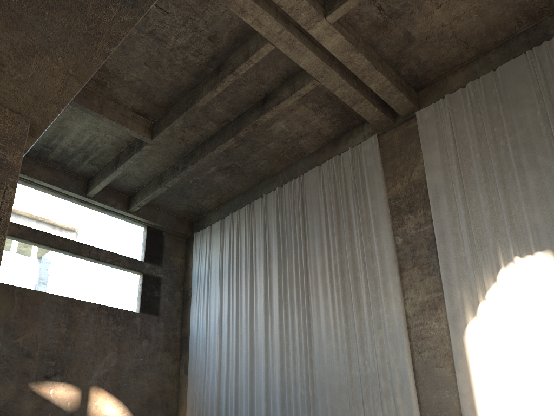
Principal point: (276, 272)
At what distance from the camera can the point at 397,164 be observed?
11.5 metres

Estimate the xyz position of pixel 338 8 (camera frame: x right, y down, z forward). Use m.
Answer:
(1.15, -4.89, 8.82)

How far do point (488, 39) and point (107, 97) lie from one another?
8777 mm

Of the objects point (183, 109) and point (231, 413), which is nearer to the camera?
point (183, 109)

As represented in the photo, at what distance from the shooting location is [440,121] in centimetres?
1076

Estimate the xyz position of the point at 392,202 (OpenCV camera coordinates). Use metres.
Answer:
(2.75, -1.67, 11.33)

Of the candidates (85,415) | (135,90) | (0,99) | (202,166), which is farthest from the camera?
(202,166)

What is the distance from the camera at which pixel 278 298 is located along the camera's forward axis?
1298 cm

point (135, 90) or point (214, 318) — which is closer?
point (135, 90)

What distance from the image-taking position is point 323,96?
11.7 m

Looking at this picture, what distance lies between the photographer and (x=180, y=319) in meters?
16.3

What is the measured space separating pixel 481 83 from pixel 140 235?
36.2 metres

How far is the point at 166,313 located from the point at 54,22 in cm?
1327

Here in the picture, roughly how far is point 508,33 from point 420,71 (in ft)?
6.20

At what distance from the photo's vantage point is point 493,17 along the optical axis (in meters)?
9.71

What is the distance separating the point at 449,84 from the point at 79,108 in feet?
28.3

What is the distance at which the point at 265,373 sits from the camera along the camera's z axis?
12.6 metres

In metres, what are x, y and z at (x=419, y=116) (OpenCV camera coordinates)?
(3.35, -3.66, 11.17)

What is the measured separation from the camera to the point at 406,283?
10.5m

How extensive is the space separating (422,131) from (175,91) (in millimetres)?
5936

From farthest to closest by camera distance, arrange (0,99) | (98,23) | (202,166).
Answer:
(202,166), (0,99), (98,23)

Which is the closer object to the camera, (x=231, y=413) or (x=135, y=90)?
(x=135, y=90)

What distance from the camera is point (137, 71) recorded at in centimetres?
1080
